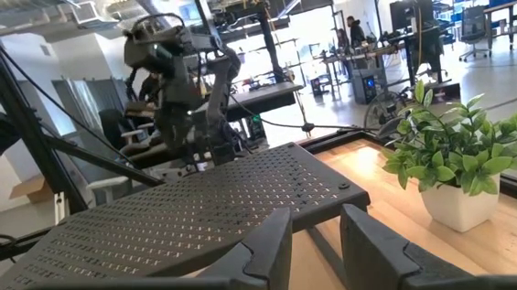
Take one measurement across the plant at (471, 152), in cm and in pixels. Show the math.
Physical span ~ 13.0 cm
Opposite edges: (399, 123), (512, 169)
Span in the image = sqrt((512 - 399)**2 + (169 - 123)**2) = 122 px
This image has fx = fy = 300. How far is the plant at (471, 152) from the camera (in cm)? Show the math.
Distance = focal length * physical span / span in the image = 300 * 13.0 / 122 = 32.0 cm
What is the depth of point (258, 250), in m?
0.070
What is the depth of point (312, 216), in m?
0.226
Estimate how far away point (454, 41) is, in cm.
485.2
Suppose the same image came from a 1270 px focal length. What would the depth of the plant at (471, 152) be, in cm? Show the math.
Distance = focal length * physical span / span in the image = 1270 * 13.0 / 122 = 135.3 cm
